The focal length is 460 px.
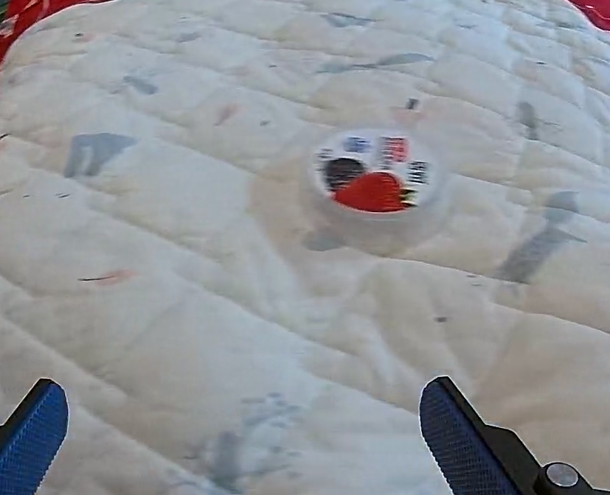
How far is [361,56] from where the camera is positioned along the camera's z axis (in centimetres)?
35.8

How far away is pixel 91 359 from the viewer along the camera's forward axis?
0.18 m

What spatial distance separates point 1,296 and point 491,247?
0.26 metres

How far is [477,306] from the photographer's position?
0.20 m

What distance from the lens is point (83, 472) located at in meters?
0.15

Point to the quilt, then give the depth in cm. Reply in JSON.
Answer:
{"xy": [242, 331], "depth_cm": 19.3}

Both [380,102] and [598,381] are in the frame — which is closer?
[598,381]

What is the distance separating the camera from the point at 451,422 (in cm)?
9.9

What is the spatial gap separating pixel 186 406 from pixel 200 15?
0.40m

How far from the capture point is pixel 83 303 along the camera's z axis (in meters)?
0.19

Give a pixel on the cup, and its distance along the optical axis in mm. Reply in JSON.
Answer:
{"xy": [378, 191], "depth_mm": 239}

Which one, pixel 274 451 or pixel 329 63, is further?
pixel 329 63

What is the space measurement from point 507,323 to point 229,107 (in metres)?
0.23

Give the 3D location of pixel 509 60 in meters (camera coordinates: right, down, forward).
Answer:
(0.197, -0.173, 0.371)

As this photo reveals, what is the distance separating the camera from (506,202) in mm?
248

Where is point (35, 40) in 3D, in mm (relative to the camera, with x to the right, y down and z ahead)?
(-302, -246, 417)

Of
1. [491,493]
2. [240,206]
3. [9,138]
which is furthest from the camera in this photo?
[9,138]

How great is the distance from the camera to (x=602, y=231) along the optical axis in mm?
218

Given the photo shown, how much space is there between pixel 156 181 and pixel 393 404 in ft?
0.58
